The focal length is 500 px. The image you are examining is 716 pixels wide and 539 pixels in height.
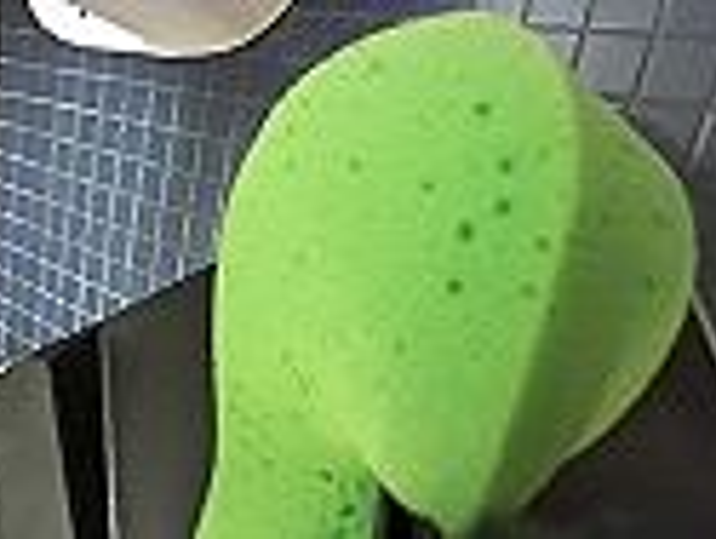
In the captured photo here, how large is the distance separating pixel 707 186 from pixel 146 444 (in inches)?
19.12

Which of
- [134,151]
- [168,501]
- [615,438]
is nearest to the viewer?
[615,438]

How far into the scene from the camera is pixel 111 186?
73.2 cm

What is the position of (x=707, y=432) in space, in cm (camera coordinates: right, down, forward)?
(12.9, 6.1, 18.9)

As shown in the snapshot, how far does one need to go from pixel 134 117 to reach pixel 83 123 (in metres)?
0.121

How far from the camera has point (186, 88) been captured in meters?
0.641

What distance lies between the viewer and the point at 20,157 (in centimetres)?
83.4

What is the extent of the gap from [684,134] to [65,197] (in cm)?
82.2

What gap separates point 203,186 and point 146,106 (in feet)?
0.521

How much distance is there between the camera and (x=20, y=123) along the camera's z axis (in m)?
0.827

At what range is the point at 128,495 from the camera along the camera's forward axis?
15.04 inches

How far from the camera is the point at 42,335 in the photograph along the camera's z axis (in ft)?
2.780

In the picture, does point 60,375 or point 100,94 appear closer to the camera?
point 60,375

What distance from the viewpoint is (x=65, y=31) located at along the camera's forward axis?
722 mm

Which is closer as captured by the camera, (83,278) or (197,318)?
(197,318)

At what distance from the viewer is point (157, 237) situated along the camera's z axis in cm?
69.5

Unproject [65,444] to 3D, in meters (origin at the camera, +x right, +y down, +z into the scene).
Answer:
(-0.231, 0.138, 0.382)

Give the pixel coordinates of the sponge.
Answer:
(443, 272)
